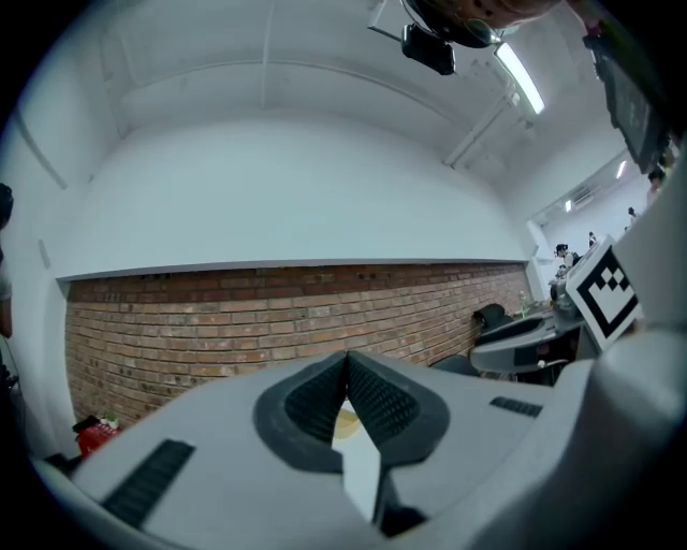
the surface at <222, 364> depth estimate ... 56.5 cm.
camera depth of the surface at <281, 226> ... 71.0 cm.
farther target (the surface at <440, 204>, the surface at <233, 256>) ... The surface at <440, 204>.
